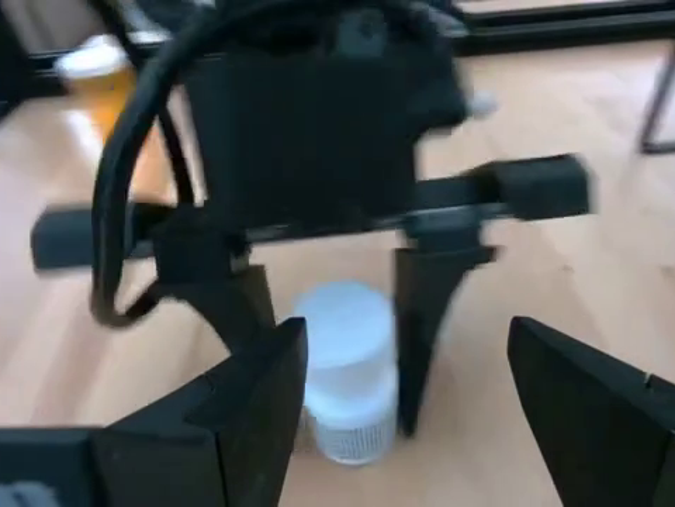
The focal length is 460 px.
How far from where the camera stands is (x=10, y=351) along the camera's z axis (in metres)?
0.232

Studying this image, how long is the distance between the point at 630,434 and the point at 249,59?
3.48 inches

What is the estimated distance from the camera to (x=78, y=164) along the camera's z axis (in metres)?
0.364

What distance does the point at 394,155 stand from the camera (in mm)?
100

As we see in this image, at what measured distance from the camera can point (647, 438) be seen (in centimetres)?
5.9

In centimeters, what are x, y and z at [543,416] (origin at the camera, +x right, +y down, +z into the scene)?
(4.0, 3.2, 8.7)

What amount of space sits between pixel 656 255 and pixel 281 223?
0.229 metres

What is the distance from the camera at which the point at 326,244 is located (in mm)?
268

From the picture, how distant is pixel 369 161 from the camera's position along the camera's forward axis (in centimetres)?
9.9

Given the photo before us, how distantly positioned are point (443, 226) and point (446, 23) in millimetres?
380

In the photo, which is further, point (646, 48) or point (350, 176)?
point (646, 48)

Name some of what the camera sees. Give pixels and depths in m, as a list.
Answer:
- standing white medicine bottle (345, 369): 0.135 m

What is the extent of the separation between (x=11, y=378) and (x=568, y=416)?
0.241 meters

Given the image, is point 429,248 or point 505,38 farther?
point 505,38

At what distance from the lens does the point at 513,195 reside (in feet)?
0.481

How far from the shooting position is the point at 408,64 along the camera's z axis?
9.5 centimetres

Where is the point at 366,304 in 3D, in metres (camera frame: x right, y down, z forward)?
(0.010, 0.017, 0.150)
